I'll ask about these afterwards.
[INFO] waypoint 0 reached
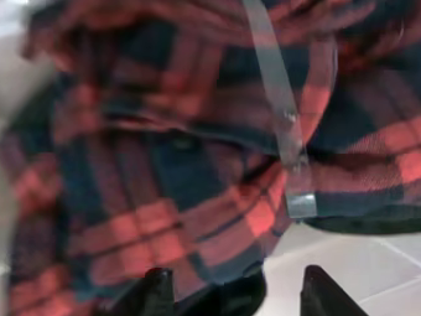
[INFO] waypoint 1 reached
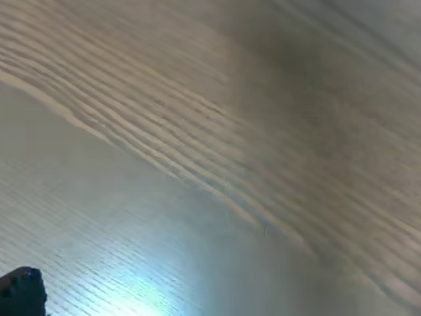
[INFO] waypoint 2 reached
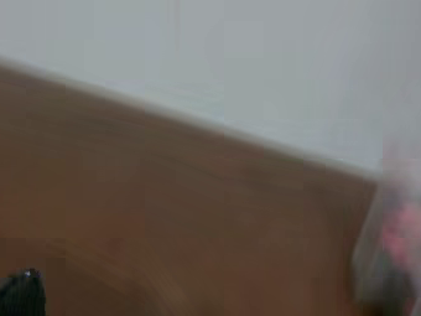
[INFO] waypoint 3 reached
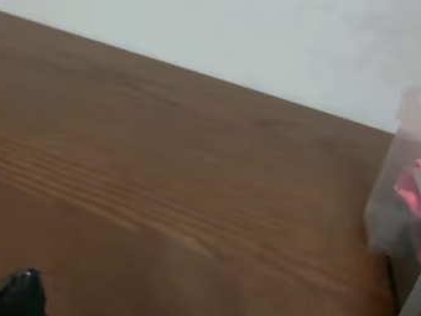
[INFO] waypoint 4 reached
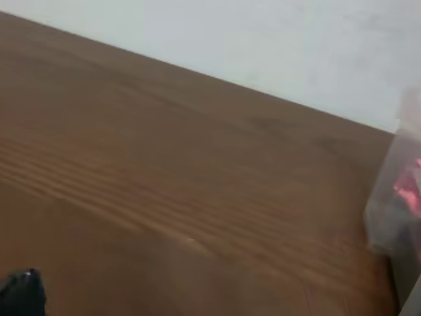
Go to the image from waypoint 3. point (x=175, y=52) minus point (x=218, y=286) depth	332 mm
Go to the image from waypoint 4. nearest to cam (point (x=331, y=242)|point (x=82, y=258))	Point (x=82, y=258)
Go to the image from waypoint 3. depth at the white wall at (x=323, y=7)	551 mm
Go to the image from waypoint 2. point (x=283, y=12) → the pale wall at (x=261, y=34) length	42 mm
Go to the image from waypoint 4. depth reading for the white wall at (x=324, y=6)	550 mm
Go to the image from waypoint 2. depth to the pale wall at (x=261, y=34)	584 mm
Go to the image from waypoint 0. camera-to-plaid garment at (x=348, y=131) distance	186 mm
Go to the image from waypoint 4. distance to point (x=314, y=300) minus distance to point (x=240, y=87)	-307 mm
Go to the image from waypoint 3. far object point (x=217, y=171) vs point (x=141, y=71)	Point (x=141, y=71)
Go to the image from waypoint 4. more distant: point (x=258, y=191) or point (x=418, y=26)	Point (x=418, y=26)
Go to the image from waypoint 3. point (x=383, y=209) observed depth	387 mm
